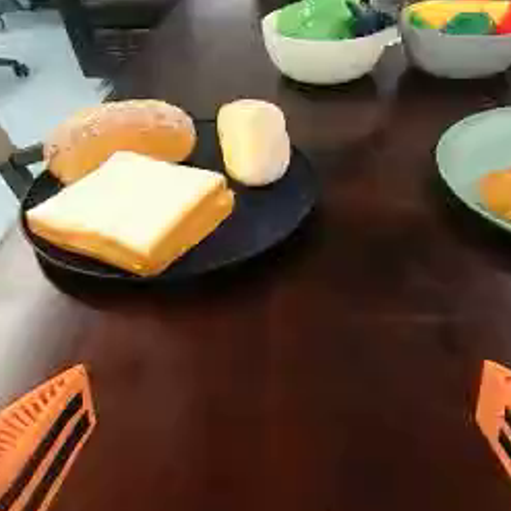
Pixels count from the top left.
Since the pale roll won't move, the sandwich must go to the right in the image to meet it.
Since the white bowl at pixel 329,56 won't move, the grey bowl at pixel 466,48 must go to the left in the image to meet it.
The white bowl at pixel 329,56 lies, in relation to the brown bun, on the right side of it in the image.
For the black plate at pixel 269,220 to get to the sandwich, it must be dragged across the image to the left.
The answer for where the pale roll is vertically in the image relative to the grey bowl at pixel 466,48 is down.
Vertical direction of the black plate at pixel 269,220 from the white bowl at pixel 329,56 in the frame: down
Against the white bowl at pixel 329,56, in depth from the camera, the sandwich is closer.
